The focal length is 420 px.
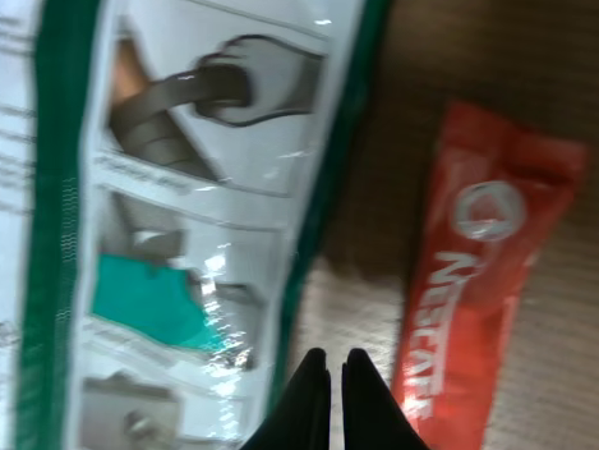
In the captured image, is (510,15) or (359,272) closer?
(510,15)

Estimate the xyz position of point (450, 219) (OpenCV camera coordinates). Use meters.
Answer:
(0.037, -0.001, 0.099)

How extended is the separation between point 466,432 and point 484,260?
0.049 m

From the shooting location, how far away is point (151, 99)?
0.102 m

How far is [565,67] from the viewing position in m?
0.090

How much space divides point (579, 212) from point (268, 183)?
0.077m

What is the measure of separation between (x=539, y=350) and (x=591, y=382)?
16mm

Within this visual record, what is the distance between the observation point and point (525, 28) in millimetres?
91

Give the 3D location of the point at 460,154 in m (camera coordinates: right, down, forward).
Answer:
(0.039, -0.017, 0.096)

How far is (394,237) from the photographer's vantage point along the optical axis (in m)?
0.109

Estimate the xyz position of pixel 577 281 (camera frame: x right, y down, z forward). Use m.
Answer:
(0.070, 0.014, 0.099)

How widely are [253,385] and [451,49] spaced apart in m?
0.103

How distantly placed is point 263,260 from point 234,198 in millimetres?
18

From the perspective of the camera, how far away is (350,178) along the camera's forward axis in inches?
4.34

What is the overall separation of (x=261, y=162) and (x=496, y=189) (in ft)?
0.189

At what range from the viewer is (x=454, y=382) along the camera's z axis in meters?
0.107

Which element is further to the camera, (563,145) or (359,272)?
(359,272)

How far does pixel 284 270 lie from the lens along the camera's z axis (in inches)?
4.56

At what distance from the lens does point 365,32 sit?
0.097m

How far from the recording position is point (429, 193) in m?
0.102
